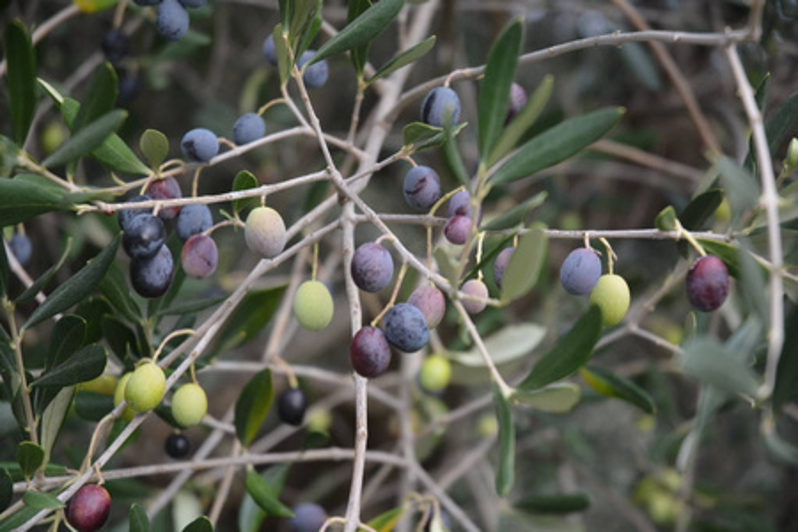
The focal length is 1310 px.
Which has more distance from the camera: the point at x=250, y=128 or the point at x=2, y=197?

point at x=250, y=128

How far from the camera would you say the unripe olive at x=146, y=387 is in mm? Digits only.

472

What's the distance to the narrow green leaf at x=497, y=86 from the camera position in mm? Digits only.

423

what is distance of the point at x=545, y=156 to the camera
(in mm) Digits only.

442

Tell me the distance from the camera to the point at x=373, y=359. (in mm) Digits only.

464

